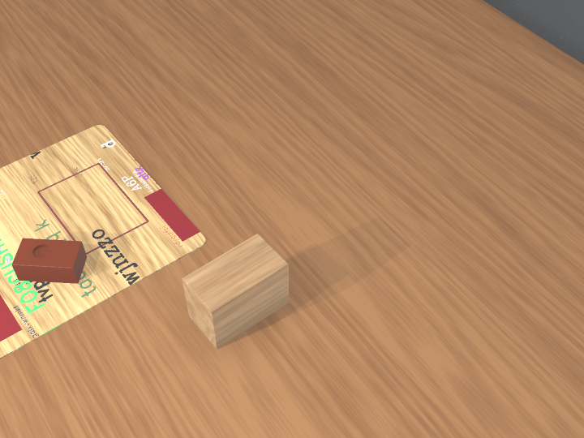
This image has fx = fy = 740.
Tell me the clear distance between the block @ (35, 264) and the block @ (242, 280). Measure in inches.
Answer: 5.3
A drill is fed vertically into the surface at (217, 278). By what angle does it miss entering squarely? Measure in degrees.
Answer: 0
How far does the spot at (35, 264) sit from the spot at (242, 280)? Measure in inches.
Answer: 9.4
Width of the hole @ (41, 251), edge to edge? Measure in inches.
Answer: 0.8
